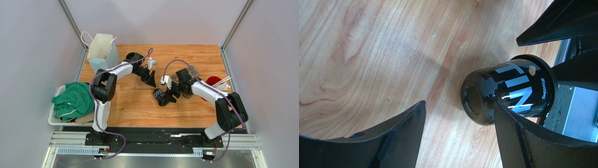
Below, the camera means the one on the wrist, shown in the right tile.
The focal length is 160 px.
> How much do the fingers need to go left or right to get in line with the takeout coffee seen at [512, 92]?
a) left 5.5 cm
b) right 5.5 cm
b)
